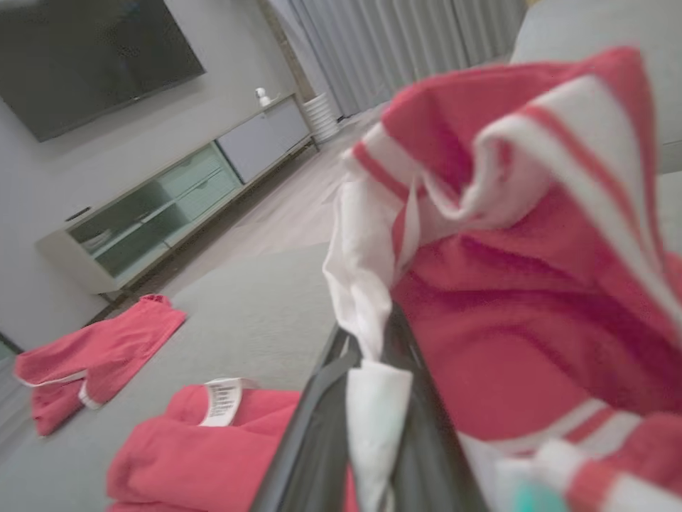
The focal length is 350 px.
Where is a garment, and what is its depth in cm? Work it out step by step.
Position in the image: (74, 370)
Endpoints: (32, 395), (180, 325)
Apparent size = √((180 - 32)² + (395 - 325)²) = 164 px
Real size ≈ 17.4 cm
Depth = focal length × real size / apparent size = 350 × 17.4 / 164 = 37.1 cm
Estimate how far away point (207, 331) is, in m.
0.363
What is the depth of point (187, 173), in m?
2.008
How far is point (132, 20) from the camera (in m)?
2.011
